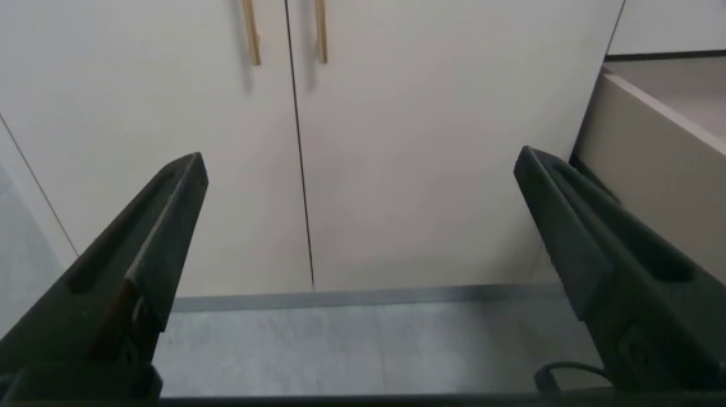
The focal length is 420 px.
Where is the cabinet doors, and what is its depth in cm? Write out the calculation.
Location: (436, 101)
Edge pixels: (299, 118), (580, 118)
Apparent size = 580 − 299 = 281 px
Real size ≈ 35.1 cm
Distance = focal length × real size ÷ apparent size = 420 × 35.1 ÷ 281 = 52.5 cm
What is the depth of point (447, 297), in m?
0.761
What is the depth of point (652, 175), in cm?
43.4
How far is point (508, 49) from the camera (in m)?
0.467
